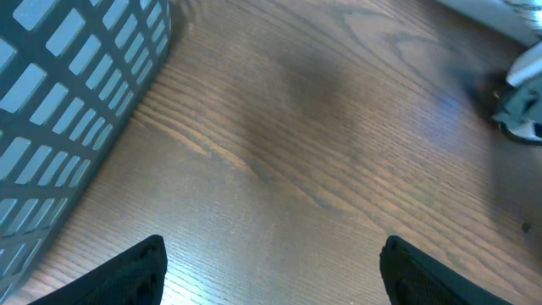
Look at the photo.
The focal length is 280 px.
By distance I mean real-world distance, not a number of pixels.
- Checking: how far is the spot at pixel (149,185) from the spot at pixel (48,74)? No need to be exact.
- 17 centimetres
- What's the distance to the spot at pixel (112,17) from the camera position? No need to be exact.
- 18 centimetres
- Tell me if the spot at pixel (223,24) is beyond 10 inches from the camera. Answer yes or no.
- Yes
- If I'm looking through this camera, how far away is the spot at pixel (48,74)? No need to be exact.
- 15 centimetres
